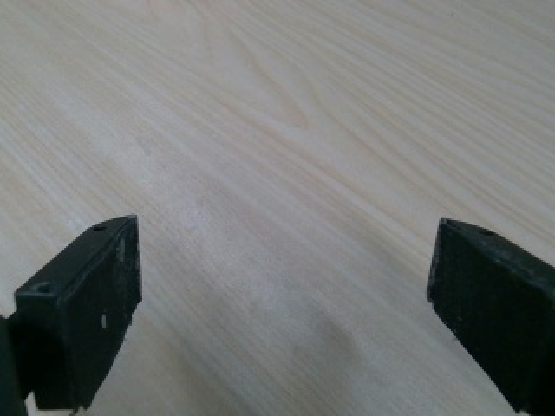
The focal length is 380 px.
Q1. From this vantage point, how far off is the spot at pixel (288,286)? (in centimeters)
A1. Roughly 13.0 cm.

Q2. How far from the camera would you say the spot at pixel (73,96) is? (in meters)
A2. Estimated at 0.150 m.

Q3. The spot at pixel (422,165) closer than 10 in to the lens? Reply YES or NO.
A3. YES

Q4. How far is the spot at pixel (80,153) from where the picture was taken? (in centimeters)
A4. Its depth is about 13.8 cm.

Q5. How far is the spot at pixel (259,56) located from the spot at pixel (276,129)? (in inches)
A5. Approximately 1.8 in.

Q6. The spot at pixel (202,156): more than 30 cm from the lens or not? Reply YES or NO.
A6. NO

